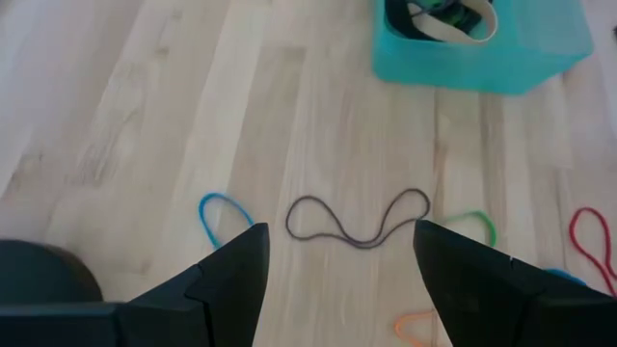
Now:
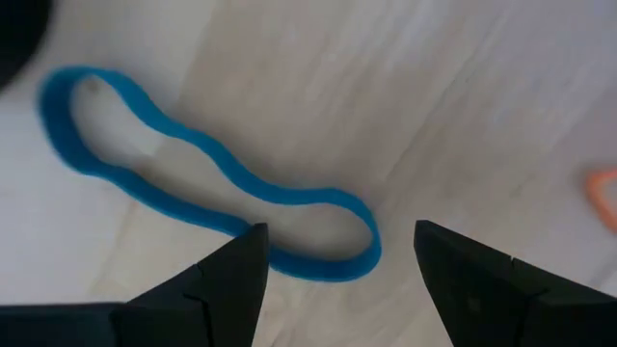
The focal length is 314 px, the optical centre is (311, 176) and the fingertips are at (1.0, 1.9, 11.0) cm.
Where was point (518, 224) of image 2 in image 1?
out of view
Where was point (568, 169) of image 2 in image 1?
[382, 325]
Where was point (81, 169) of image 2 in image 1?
out of view
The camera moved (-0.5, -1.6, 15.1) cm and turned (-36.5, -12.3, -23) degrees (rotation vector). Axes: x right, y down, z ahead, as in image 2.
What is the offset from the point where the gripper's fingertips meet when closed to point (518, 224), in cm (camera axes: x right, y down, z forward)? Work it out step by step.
Match in image 1: out of view, so can't triangulate
Depth ≈ 12.7 cm
Right of the camera = (x - centre x) * depth / focal length = (518 - 311) * 12.7 / 314 = 8.4 cm
Down from the camera = (y - centre y) * depth / focal length = (224 - 176) * 12.7 / 314 = 1.9 cm
Offset = (right, down, depth) - fingertips = (8.4, 1.9, 12.7) - (1.0, 1.9, 11.0) = (7.4, 0.0, 1.7) cm
Would closing now pinch that exact spot? no
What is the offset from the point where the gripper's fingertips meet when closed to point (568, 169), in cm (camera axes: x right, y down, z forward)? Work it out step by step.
Match in image 1: (382, 325)
Lens distortion: small
With the camera's turn undone = (382, 325) rotated by (36.5, 12.3, 23) degrees = (423, 149)
Disparity in x = 423 - 568 = -145 px
Pixels from centre = 423 - 311 = 112 px
Depth = (focal length * move right - pixels from centre * move ahead) / disparity = (314 * (-0.5) - 112 * 15.1) / (-145) = (-157 - 1691.2) / (-145) = -1848.2 / (-145) = 12.7 cm
Right of the camera ≈ 10.6 cm
Down from the camera ≈ -0.3 cm
Offset = (right, down, depth) - fingertips = (10.6, -0.3, 12.7) - (1.0, 1.9, 11.0) = (9.6, -2.2, 1.7) cm
Would closing now pinch that exact spot? no
